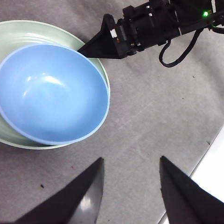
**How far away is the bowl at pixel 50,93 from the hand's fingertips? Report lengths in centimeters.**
22.7 cm

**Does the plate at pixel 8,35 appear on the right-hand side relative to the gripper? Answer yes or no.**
no

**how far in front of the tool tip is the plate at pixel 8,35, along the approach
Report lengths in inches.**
8.2 in

